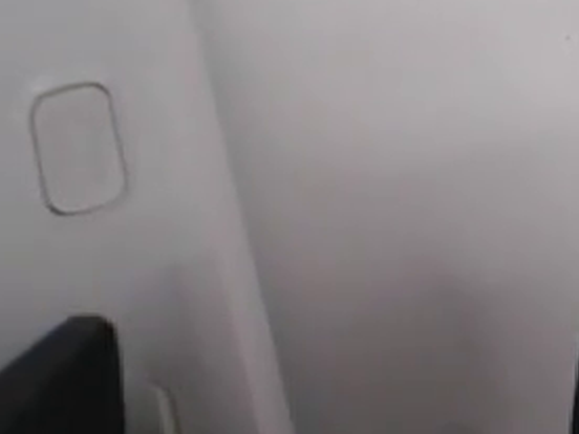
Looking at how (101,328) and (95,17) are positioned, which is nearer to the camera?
(101,328)

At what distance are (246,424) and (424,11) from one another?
2.90 inches

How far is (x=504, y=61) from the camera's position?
0.164 m

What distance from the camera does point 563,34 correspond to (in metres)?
0.163

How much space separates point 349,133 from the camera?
16.5cm

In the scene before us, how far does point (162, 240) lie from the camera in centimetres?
14.0

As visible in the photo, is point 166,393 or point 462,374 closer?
point 166,393

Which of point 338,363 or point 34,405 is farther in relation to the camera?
point 338,363

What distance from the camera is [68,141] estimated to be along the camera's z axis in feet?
0.470

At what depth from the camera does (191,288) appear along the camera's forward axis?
0.455ft

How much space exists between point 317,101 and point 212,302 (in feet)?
0.144

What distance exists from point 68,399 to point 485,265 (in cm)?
7.7

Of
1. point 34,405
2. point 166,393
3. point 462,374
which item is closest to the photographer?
point 34,405

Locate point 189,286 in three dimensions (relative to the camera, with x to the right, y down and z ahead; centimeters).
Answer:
(-1.3, 0.9, 13.9)

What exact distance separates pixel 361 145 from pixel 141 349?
0.165ft

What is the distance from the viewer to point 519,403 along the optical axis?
0.505 feet

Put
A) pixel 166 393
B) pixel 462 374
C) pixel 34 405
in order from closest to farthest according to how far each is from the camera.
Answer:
pixel 34 405, pixel 166 393, pixel 462 374

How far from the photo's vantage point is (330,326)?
0.160 meters

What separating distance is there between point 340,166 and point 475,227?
0.076 feet

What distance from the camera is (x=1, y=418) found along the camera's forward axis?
0.306 ft

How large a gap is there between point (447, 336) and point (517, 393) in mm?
13

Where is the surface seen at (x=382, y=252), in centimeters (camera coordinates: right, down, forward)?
(1.5, 0.6, 16.1)

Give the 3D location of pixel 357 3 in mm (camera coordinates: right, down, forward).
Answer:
(11, -35, 169)
